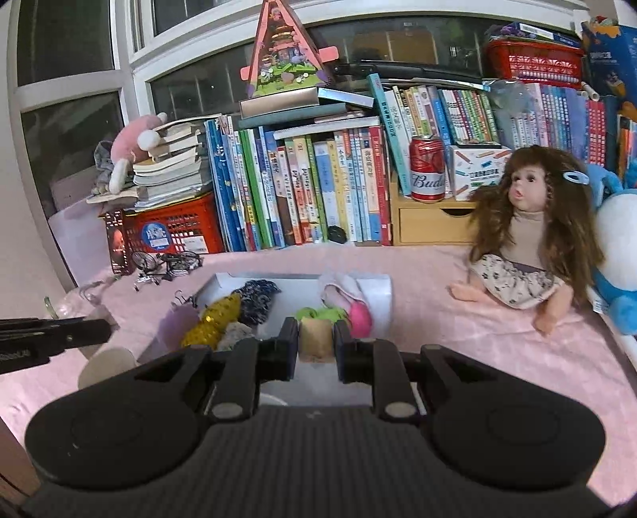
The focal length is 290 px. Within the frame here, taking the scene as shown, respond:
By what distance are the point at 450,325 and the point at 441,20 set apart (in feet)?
2.330

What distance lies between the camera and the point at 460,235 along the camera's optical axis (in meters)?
0.519

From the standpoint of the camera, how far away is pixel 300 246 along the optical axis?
2.105 feet

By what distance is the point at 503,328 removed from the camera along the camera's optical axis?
0.317 metres

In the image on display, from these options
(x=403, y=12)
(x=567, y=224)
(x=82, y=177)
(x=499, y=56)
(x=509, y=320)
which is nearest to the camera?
(x=567, y=224)

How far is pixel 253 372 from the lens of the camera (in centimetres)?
7.3

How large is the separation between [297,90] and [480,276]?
18.18 inches

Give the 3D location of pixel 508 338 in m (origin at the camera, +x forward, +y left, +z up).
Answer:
(0.301, -0.239, -0.105)

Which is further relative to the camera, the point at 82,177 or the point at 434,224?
the point at 82,177

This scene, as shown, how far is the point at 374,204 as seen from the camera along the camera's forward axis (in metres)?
0.577

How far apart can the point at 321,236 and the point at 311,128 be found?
230 millimetres

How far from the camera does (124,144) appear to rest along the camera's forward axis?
1.870 feet

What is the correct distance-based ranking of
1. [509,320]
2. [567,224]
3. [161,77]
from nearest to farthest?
[567,224] → [509,320] → [161,77]

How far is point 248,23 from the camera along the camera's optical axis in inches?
22.93

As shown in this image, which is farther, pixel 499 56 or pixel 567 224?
pixel 499 56

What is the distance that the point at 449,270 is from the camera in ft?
1.498

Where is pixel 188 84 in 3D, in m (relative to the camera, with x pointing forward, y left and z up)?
(0.794, 0.413, 0.552)

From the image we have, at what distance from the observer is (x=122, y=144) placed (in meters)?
0.570

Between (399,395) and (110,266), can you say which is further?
(110,266)

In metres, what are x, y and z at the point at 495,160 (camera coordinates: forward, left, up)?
(0.445, -0.326, 0.167)

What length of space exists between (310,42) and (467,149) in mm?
380

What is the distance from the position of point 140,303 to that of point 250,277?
0.240 m

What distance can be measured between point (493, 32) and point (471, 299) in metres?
0.537
